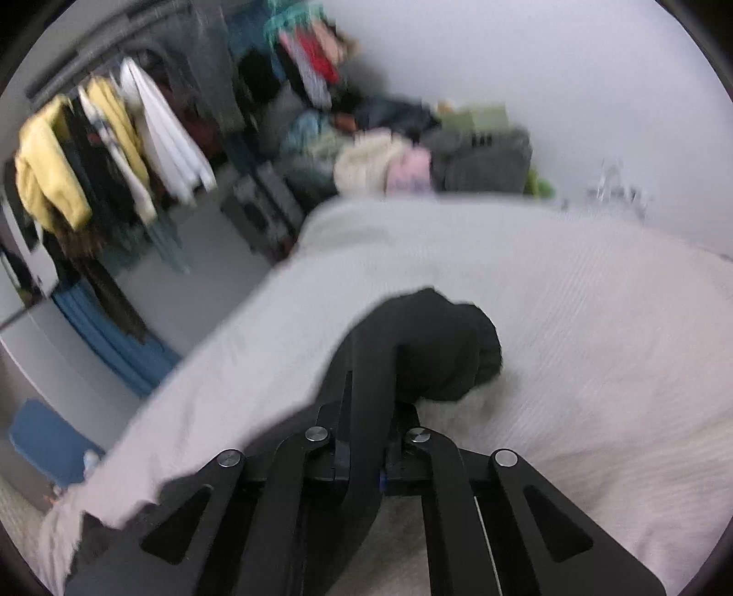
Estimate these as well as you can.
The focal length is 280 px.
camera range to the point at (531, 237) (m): 0.285
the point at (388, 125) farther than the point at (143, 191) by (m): 0.481
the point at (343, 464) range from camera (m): 0.073
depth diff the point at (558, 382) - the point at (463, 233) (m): -0.194
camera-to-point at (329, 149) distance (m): 1.300
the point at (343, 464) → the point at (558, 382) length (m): 0.169
